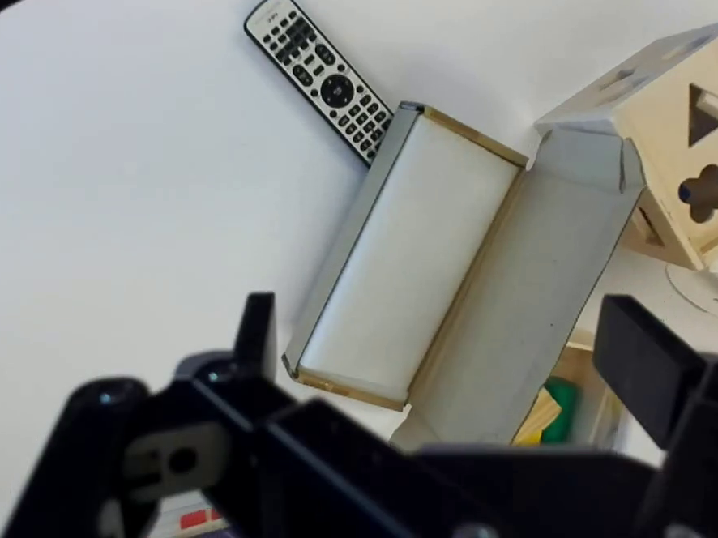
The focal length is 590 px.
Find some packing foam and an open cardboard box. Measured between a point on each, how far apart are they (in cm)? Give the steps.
Packing foam: pixel (412, 258), depth ~ 53.6 cm
Open cardboard box: pixel (528, 278), depth ~ 49.9 cm
Offset in the image plane ~ 9.4 cm
Depth offset = 53.6 - 49.9 = 3.7 cm
Total distance = sqrt(offset in the image plane**2 + depth offset**2) = sqrt(9.4**2 + 3.7**2) = 10.1 cm
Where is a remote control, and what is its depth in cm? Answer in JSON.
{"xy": [326, 83], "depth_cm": 53.8}
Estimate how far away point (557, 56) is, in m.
0.560
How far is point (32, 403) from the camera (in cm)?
58.9
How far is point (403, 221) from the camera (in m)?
0.524
